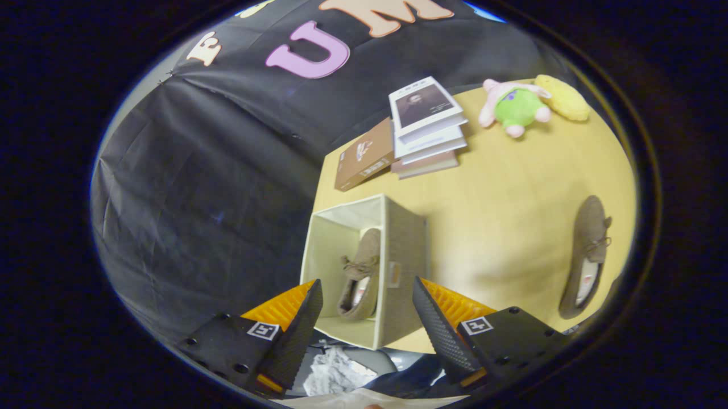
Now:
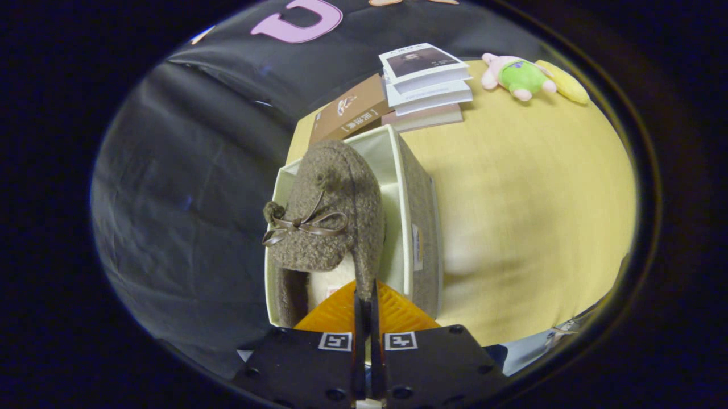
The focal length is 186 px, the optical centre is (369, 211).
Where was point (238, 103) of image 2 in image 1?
[267, 137]
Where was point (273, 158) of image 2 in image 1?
[302, 192]
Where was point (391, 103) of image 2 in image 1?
[397, 155]
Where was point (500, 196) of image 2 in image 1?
[481, 234]
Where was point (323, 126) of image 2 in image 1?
[346, 169]
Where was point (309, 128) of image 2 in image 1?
[335, 168]
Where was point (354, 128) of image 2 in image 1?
[370, 173]
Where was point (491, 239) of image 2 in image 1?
[470, 270]
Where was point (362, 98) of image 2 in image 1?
[376, 146]
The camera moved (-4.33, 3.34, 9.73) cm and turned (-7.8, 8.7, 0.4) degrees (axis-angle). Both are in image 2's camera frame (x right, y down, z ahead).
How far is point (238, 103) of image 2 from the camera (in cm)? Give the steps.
Match in image 1: (267, 137)
Lens distortion: too large to triangulate
Estimated depth ≈ 51.7 cm
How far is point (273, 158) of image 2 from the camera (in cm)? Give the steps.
Match in image 1: (302, 192)
Lens distortion: too large to triangulate
Estimated depth ≈ 72.5 cm
